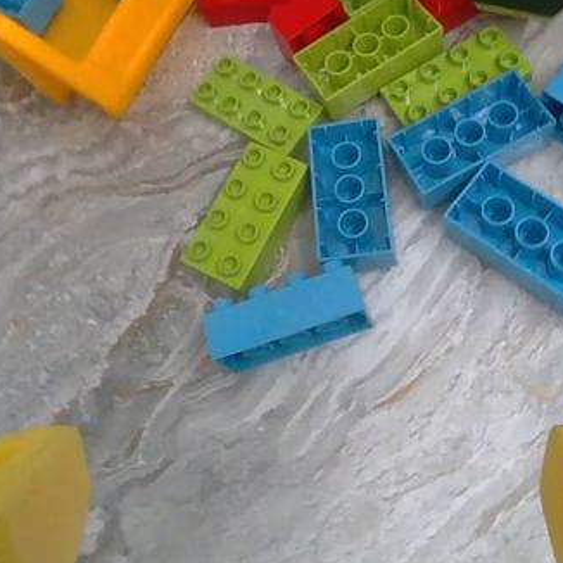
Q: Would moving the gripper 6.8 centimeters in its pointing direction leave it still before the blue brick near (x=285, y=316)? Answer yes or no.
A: yes
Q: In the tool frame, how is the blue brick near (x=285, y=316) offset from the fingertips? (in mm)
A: left 10 millimeters, down 80 millimeters, forward 152 millimeters
